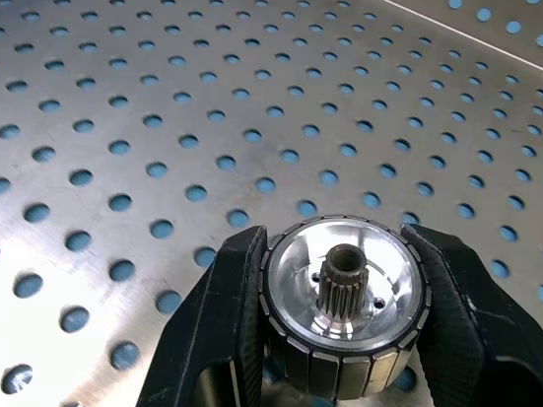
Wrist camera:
Prompt: Set the gripper width for the roller: how wide is it?
Options: 0.007 metres | 0.016 metres | 0.034 metres
Response: 0.034 metres

Prompt: Work out how far the roller is from the camera's viewpoint.
Options: 0.078 metres | 0.153 metres
Response: 0.078 metres

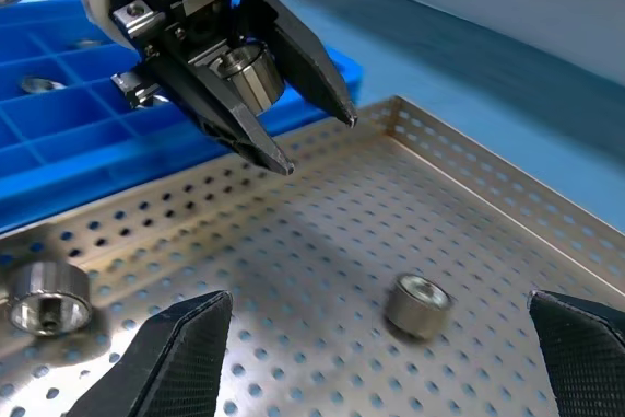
Prompt: Set the gripper width for the loose roller: how wide is it?
Options: 0.016 metres | 0.011 metres | 0.036 metres | 0.024 metres
Response: 0.036 metres

Prompt: Work out how far the loose roller is from the camera's viewpoint.
Options: 0.112 metres | 0.244 metres | 0.052 metres | 0.530 metres
Response: 0.244 metres

